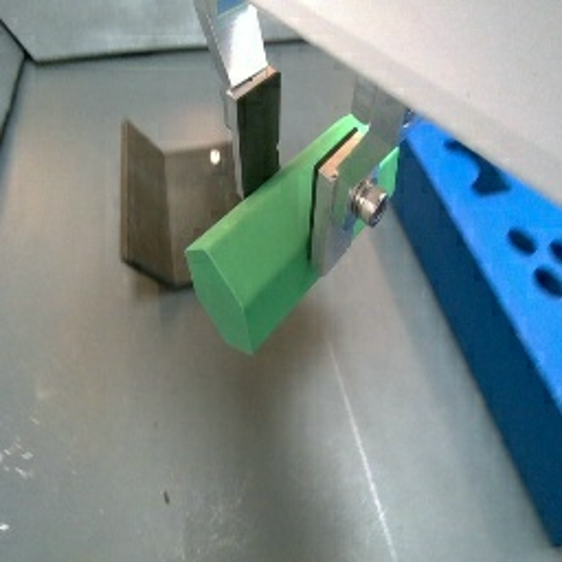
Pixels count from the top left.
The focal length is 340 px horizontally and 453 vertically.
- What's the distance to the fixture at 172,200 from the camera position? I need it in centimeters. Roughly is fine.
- roughly 29 centimeters
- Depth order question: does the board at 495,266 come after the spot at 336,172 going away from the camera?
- yes
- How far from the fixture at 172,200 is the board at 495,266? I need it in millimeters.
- roughly 242 millimeters
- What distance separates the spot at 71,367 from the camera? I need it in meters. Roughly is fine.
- roughly 0.22 meters
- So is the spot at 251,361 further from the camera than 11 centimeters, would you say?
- yes
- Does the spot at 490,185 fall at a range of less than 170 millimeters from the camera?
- no
